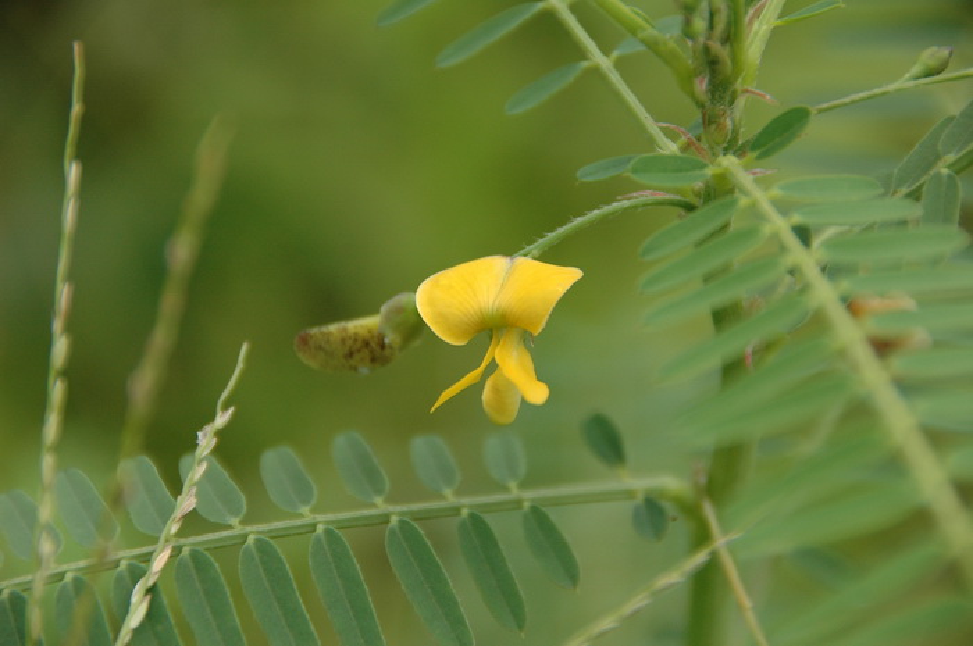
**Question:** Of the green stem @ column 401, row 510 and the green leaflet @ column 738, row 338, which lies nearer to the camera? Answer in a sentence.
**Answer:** The closer one is the green leaflet.

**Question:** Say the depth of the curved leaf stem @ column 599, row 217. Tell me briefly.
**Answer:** Approximately 0.183 meters.

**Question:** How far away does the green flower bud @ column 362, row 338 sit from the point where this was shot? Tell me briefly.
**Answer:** Roughly 0.200 meters from the viewpoint.

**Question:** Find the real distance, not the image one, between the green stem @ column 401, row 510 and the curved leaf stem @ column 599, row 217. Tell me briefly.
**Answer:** approx 0.042 meters

